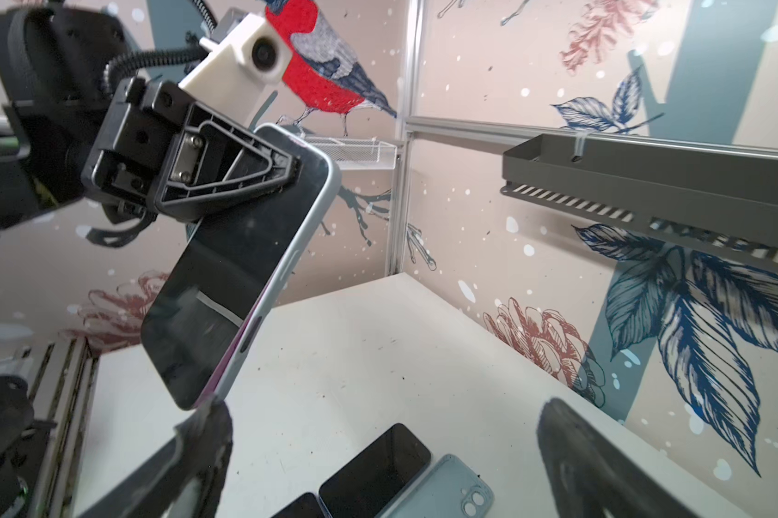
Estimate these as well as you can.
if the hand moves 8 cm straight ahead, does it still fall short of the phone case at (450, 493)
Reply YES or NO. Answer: YES.
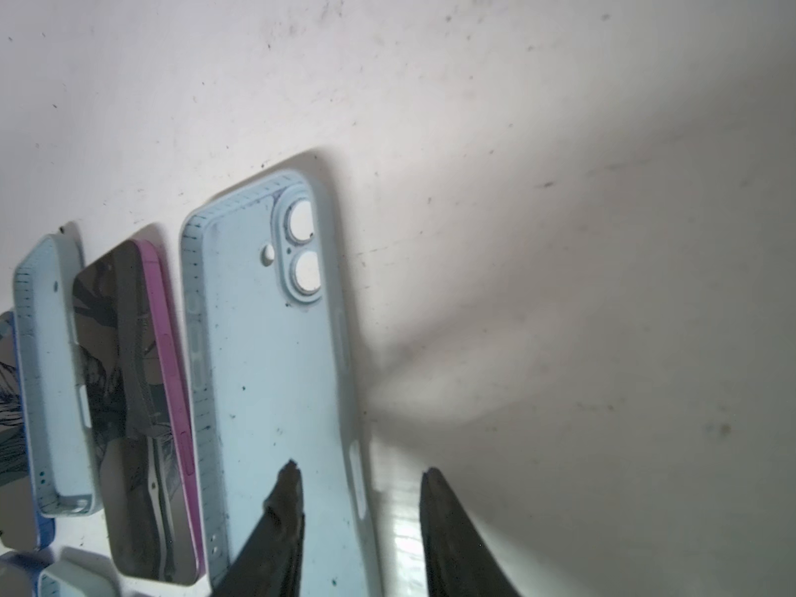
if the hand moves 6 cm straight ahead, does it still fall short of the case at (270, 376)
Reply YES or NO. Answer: NO.
